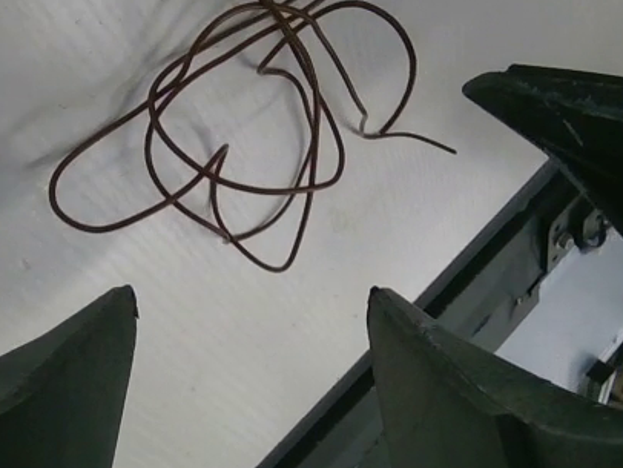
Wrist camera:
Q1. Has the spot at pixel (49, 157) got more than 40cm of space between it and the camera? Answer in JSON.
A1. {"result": false}

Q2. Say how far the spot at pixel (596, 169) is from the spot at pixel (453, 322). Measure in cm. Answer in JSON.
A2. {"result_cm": 28.6}

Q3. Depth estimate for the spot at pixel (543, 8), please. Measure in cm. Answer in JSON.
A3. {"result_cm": 29.7}

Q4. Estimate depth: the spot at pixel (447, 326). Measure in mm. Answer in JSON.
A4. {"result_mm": 419}

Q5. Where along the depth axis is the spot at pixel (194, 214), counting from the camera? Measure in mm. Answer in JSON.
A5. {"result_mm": 197}

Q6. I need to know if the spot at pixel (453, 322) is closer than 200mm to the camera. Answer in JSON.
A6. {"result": false}

